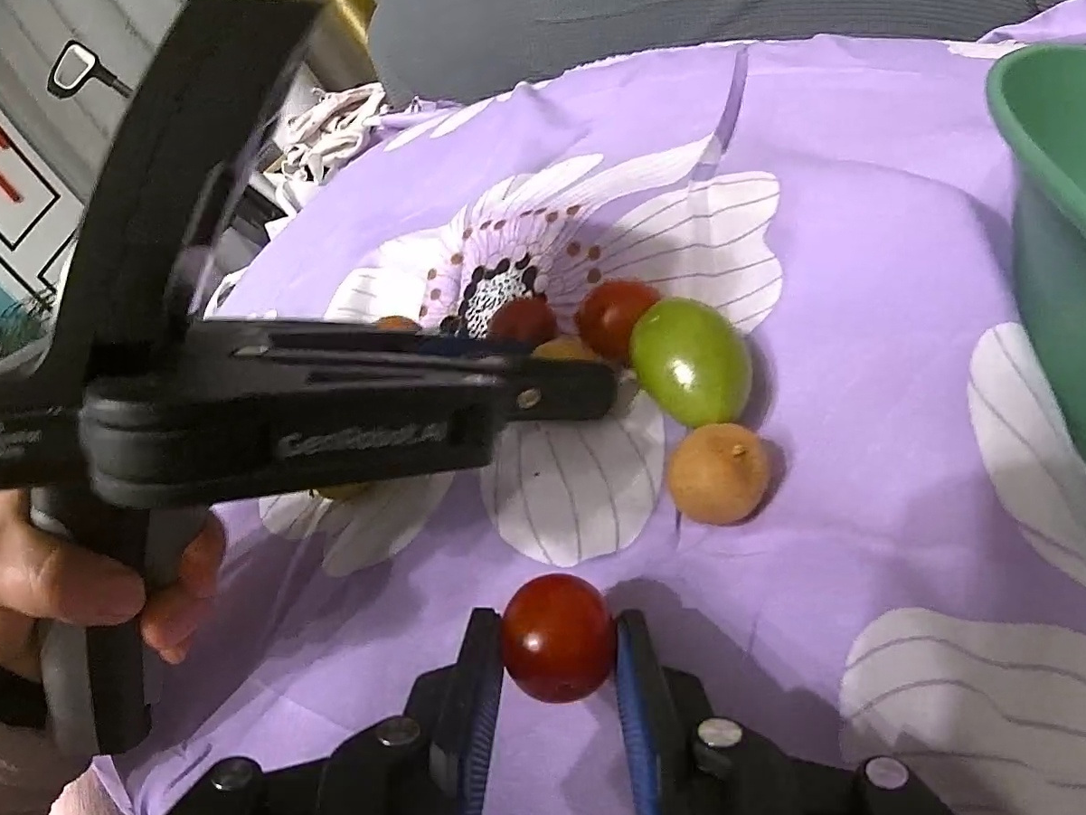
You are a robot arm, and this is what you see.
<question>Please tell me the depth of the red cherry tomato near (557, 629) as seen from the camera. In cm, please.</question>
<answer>Its depth is about 11.0 cm.</answer>
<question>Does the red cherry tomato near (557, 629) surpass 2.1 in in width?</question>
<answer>No.</answer>
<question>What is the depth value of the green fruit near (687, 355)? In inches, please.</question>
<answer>5.7 in from the camera.</answer>
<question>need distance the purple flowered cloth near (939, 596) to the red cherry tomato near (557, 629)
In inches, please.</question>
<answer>Looks like 3.0 in.</answer>
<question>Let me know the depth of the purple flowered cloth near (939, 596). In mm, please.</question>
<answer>Estimated at 87 mm.</answer>
